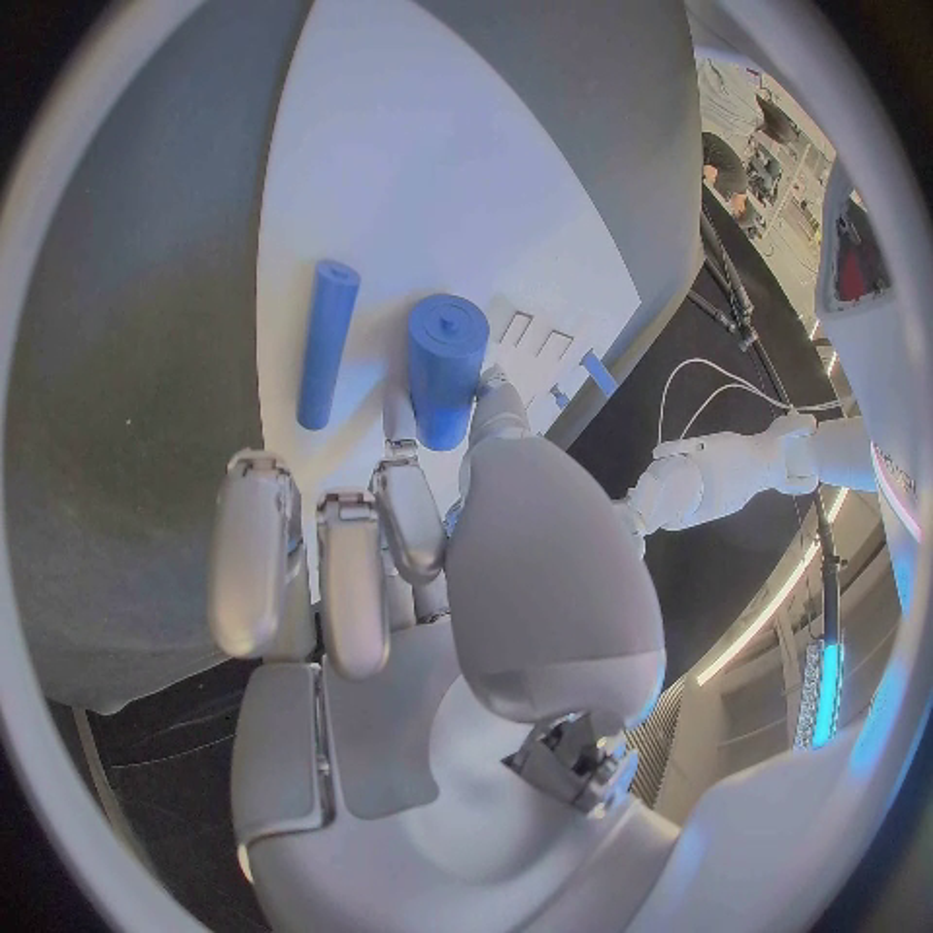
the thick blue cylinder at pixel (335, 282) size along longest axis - 4.9 centimeters
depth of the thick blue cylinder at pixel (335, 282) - 6.4 centimeters
